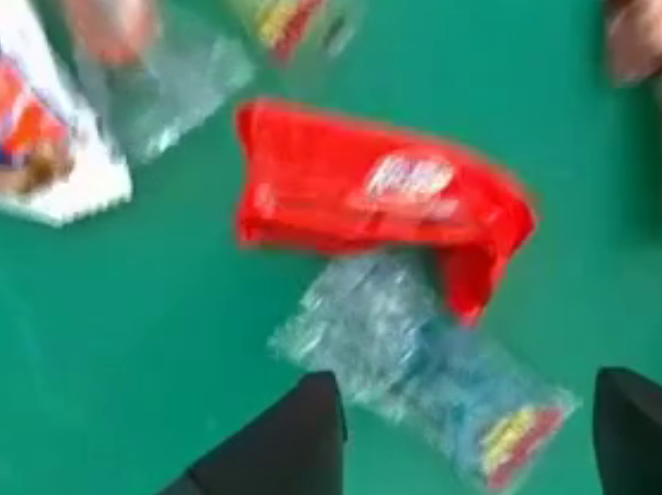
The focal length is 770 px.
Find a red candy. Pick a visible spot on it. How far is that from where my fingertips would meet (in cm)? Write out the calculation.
Where the fingertips would meet: at (462, 417), depth ~ 10.9 cm
Red candy: at (358, 184), depth ~ 18.7 cm
Ahead = object depth - fingertip depth = 18.7 - 10.9 = 7.8 cm
Right of the fingertips ~ -1.8 cm
Down from the fingertips ~ -4.3 cm
Total distance = sqrt(ahead**2 + right**2 + down**2) = sqrt(7.8**2 + (-1.8)**2 + (-4.3)**2) = 9.1 cm
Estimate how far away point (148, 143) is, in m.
0.188
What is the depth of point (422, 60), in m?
0.207
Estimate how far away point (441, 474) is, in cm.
20.7
